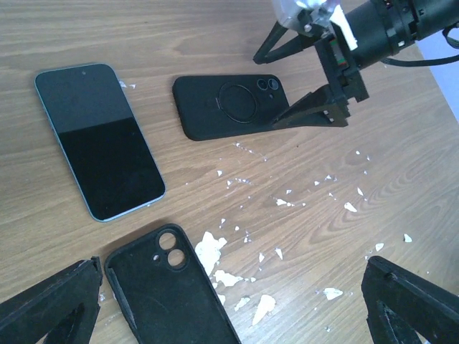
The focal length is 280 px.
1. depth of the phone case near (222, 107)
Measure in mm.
323 millimetres
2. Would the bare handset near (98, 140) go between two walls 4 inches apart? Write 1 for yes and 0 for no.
1
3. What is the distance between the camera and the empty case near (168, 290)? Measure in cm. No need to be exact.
25 centimetres
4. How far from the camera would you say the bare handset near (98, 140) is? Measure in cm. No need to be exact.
26 centimetres
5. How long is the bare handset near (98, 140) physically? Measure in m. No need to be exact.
0.15 metres
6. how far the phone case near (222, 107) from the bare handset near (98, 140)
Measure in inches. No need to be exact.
5 inches
